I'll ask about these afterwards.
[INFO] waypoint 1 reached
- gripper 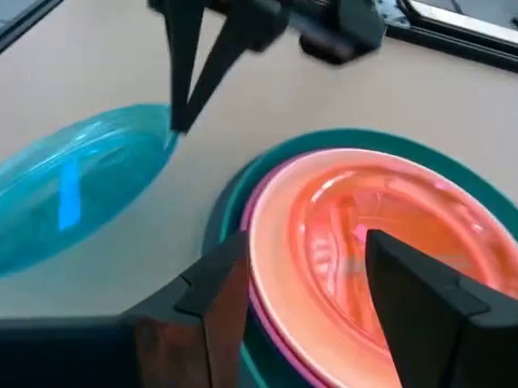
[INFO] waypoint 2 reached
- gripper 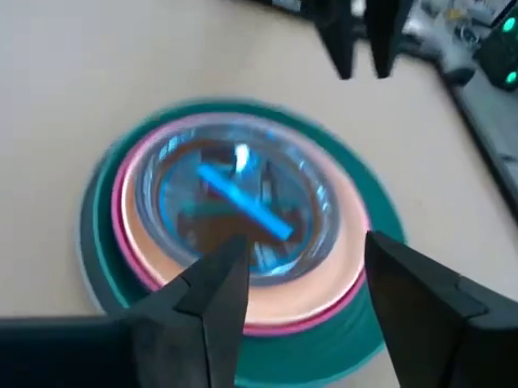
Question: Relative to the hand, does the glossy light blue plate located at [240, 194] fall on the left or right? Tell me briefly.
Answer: My answer: left.

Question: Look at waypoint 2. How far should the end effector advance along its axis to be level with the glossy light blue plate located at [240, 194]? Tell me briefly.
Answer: About 17 cm, forward only.

